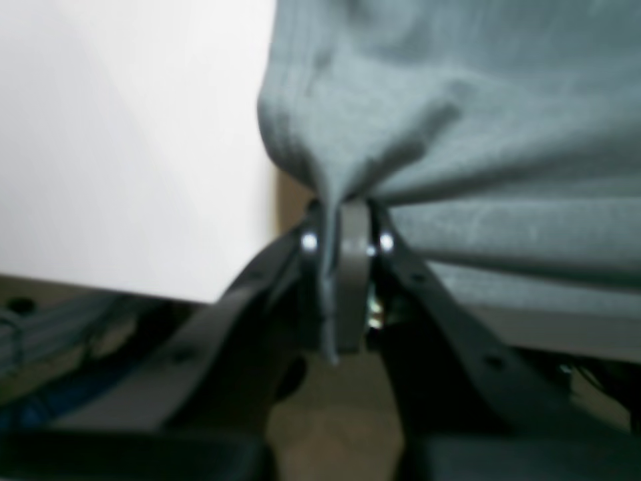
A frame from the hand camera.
nearer item, the spot at pixel x=503, y=89 vs the spot at pixel x=198, y=210	The spot at pixel x=503, y=89
depth at the spot at pixel x=402, y=198	5in
depth of the spot at pixel x=189, y=222	7in
the spot at pixel x=70, y=69 z-depth	7in
the spot at pixel x=261, y=225 depth (from camera)	7in
the spot at pixel x=25, y=251 observed depth	8in
est. distance the spot at pixel x=198, y=210 to the spot at pixel x=70, y=69	4in
